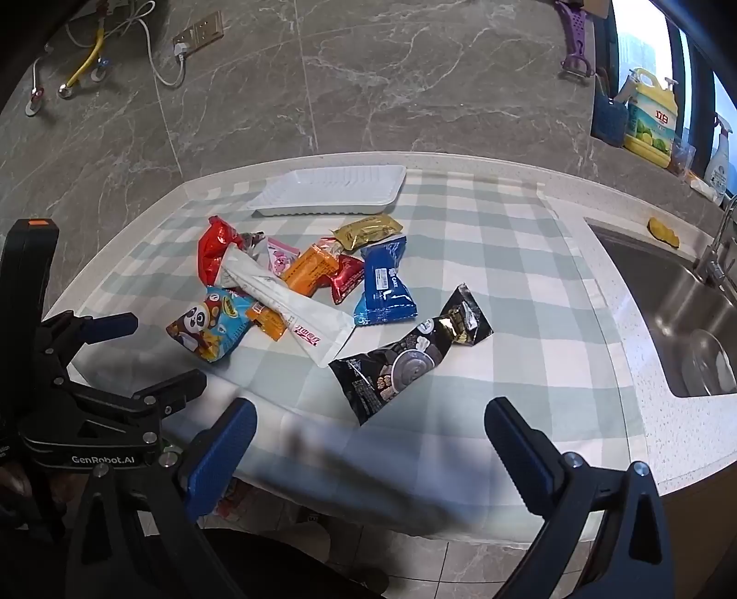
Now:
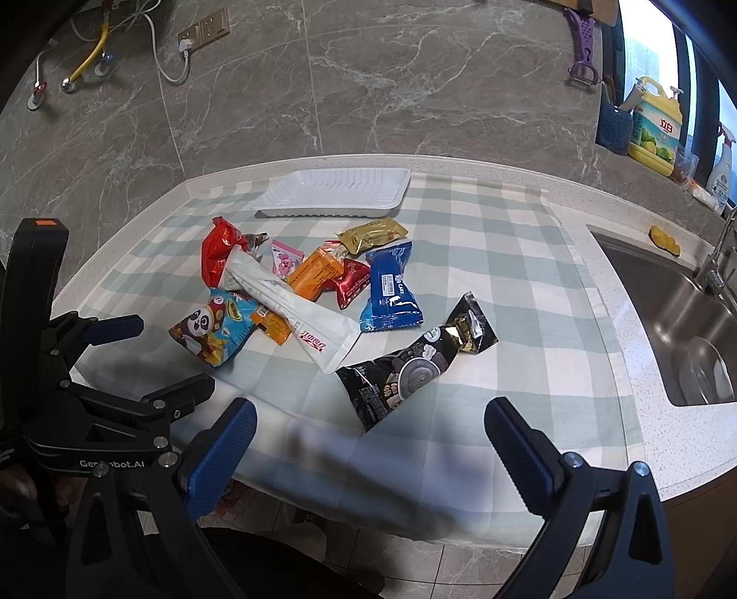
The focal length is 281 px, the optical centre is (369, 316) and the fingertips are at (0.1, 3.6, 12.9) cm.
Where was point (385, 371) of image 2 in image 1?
[379, 363]
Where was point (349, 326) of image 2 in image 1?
[343, 321]
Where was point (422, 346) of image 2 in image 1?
[415, 338]
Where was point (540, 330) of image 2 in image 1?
[537, 321]
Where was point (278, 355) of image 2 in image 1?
[273, 351]
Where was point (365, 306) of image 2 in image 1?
[360, 300]
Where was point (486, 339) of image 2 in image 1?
[481, 331]
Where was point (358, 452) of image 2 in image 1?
[352, 445]
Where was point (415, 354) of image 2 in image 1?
[408, 345]
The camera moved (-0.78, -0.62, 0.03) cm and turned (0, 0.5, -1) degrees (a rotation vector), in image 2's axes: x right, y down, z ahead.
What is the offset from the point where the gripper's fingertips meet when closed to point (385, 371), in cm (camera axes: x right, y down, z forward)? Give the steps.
Match in image 1: (379, 363)
Lens distortion: small
Without the rotation = (379, 363) rotated by (0, -0.5, 1) degrees = (376, 363)
Disparity in x = 376 - 385 = -9 px, too small to triangulate
Depth by eye ≈ 21.6 cm
Right of the camera = (x - centre x) · depth / focal length = (385 - 369) · 21.6 / 281 = 1.2 cm
Down from the camera = (y - centre y) · depth / focal length = (371 - 316) · 21.6 / 281 = 4.2 cm
From the fingertips = (right, down, depth) - fingertips = (1.2, 4.2, 21.6) - (0.1, 3.6, 12.9) = (1.1, 0.6, 8.7) cm
Would the fingertips close on that exact spot? no
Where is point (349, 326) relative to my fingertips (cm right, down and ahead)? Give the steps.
Match in image 1: (343, 321)
Lens distortion: small
Without the rotation = (343, 321) rotated by (0, -0.5, 1) degrees = (340, 321)
Disparity in x = 340 - 349 = -9 px, too small to triangulate
Depth by eye ≈ 26.5 cm
Right of the camera = (x - centre x) · depth / focal length = (349 - 369) · 26.5 / 281 = -1.9 cm
Down from the camera = (y - centre y) · depth / focal length = (326 - 316) · 26.5 / 281 = 0.9 cm
From the fingertips = (right, down, depth) - fingertips = (-1.9, 0.9, 26.5) - (0.1, 3.6, 12.9) = (-2.0, -2.7, 13.6) cm
Would the fingertips close on that exact spot? no
